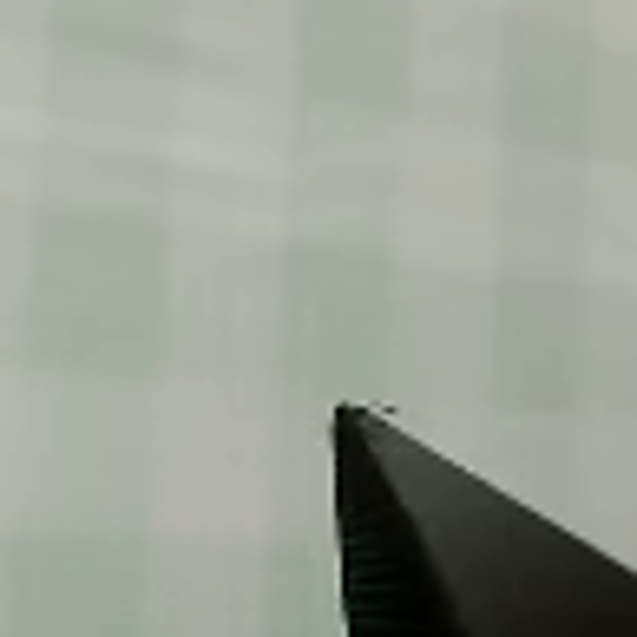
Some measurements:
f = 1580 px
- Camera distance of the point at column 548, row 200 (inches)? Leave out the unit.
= 18.9
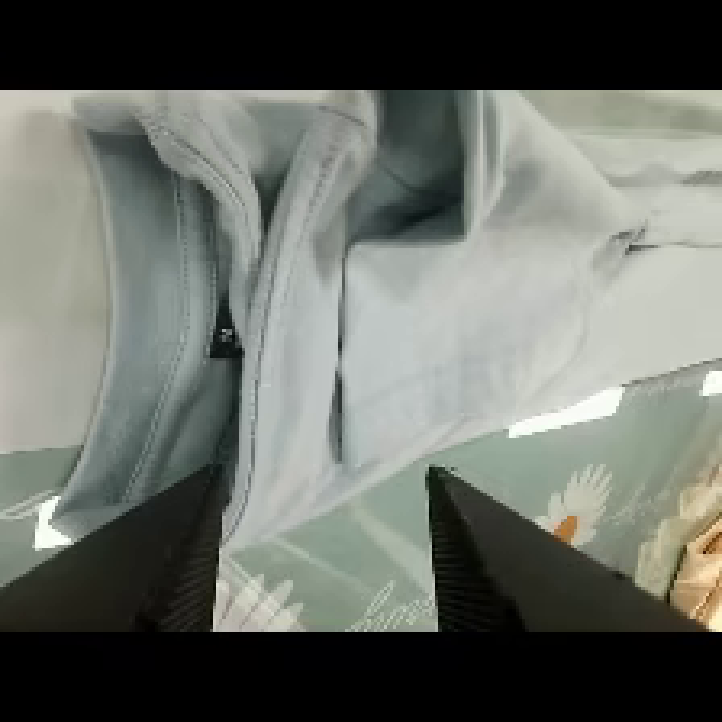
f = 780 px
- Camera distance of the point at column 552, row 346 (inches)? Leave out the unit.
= 13.1
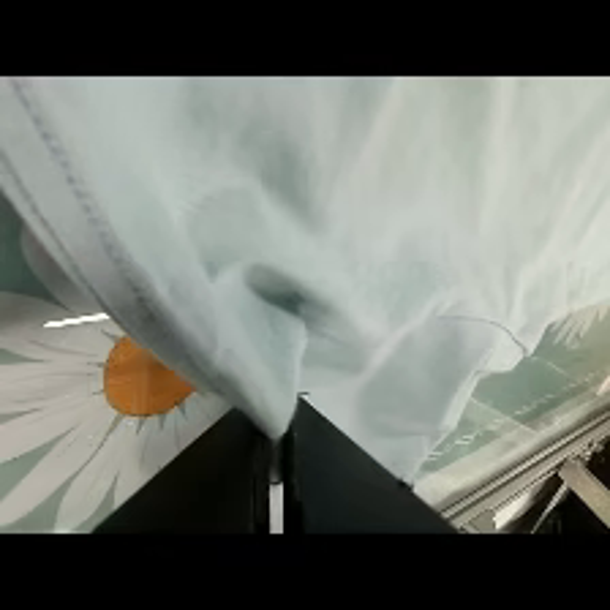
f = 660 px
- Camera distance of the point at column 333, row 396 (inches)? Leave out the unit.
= 9.7
